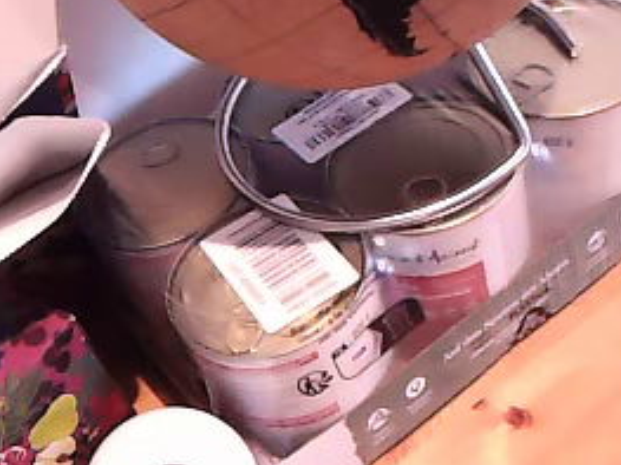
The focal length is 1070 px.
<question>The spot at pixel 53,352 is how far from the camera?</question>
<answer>0.450 m.</answer>
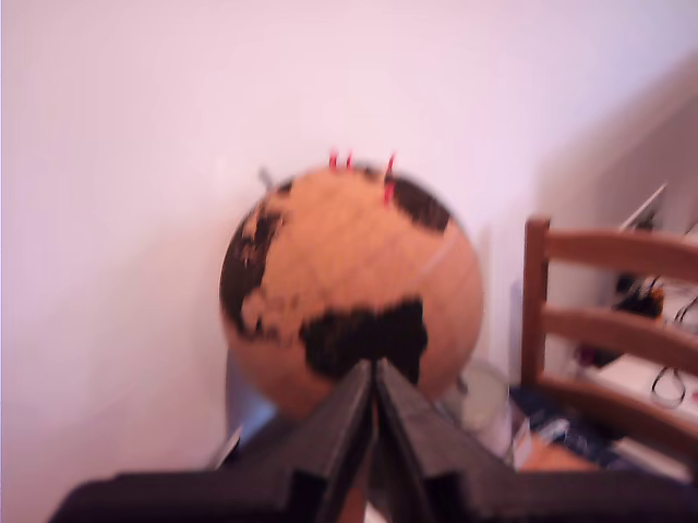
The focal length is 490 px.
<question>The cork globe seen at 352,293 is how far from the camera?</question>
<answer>0.354 m.</answer>
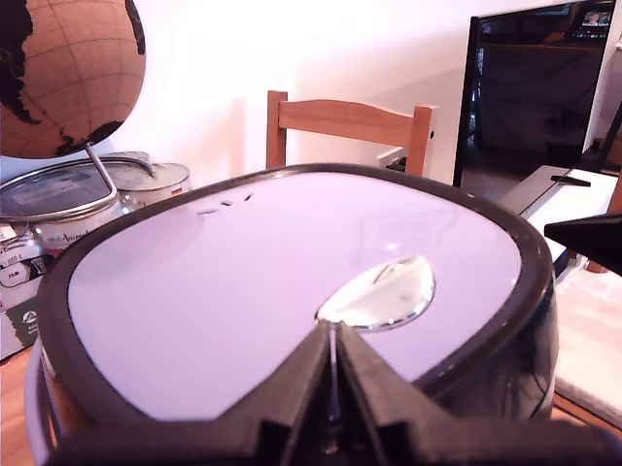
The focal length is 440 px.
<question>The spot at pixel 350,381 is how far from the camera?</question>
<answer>0.097 m.</answer>
